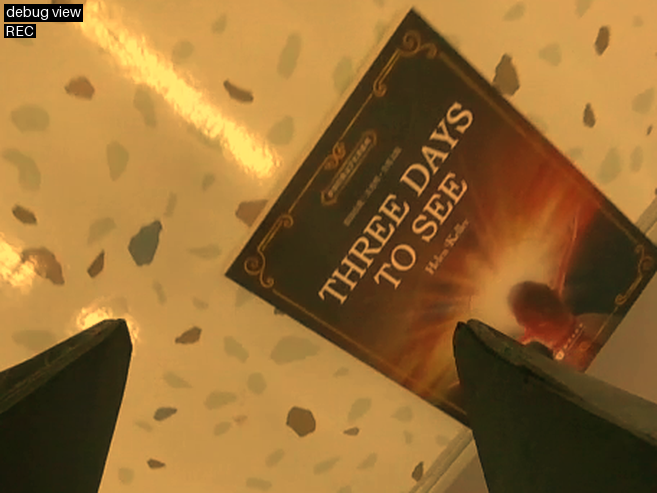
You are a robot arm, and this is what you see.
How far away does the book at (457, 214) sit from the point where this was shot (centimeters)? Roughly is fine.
29
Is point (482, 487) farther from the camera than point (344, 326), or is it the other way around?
point (482, 487)
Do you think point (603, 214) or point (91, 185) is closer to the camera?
point (91, 185)
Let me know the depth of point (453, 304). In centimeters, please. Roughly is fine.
30
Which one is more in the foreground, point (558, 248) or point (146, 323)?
point (146, 323)
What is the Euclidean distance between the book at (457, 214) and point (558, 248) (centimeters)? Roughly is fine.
7
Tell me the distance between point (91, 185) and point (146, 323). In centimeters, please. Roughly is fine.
7
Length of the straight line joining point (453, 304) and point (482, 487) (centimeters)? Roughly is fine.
13
